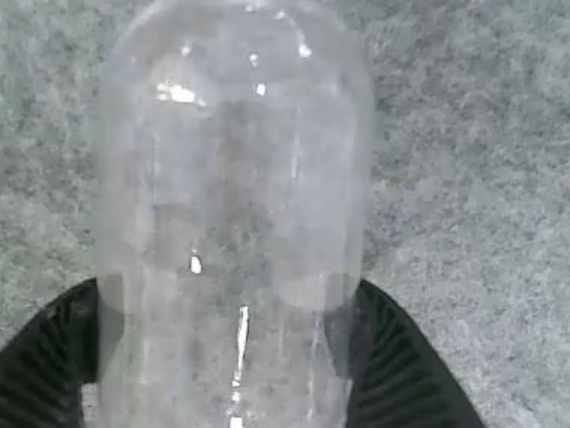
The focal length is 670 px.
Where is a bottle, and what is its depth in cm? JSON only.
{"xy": [237, 92], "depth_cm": 13.2}
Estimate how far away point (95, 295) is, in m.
0.127
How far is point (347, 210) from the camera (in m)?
0.146
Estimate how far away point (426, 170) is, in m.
0.159
